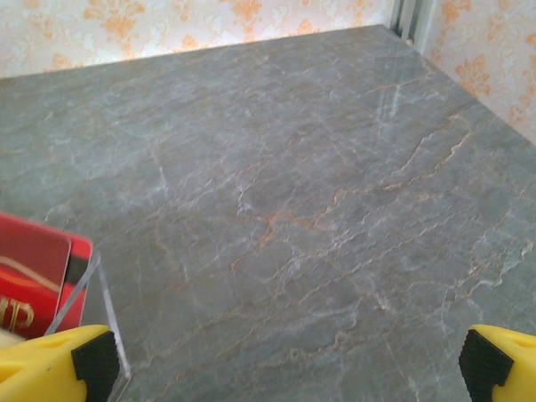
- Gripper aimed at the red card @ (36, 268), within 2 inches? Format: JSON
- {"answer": false}
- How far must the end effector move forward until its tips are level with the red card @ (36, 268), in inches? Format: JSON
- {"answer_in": 1.3}
